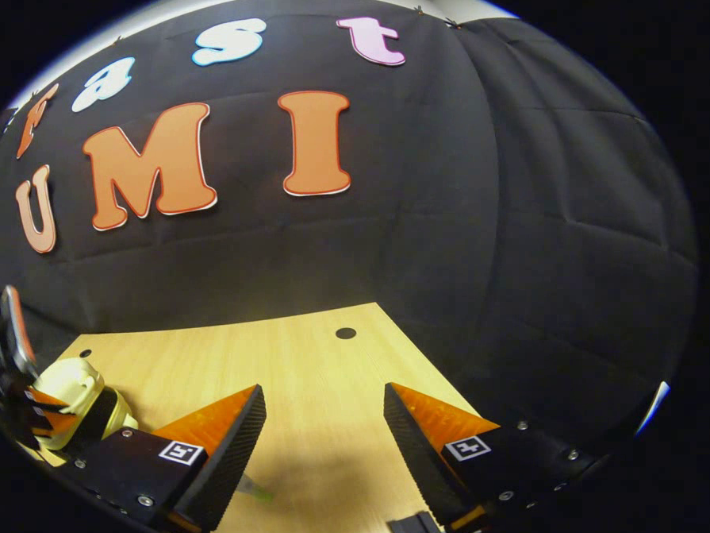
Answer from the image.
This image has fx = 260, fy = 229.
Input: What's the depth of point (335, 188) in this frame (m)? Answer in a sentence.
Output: Point (335, 188) has a depth from the camera of 0.591 m.
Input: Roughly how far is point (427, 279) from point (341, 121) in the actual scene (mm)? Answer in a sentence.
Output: Between point (427, 279) and point (341, 121), the distance is 556 mm.
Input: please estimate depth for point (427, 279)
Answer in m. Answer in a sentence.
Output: Along the camera's viewing axis, point (427, 279) is 0.762 m out.
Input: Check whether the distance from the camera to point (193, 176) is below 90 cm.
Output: Yes.
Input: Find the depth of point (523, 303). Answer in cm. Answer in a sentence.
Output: Measured from the camera, point (523, 303) is 58.2 cm away.
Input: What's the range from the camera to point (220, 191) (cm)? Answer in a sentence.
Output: Seen from the camera, point (220, 191) lies at a depth of 49.3 cm.
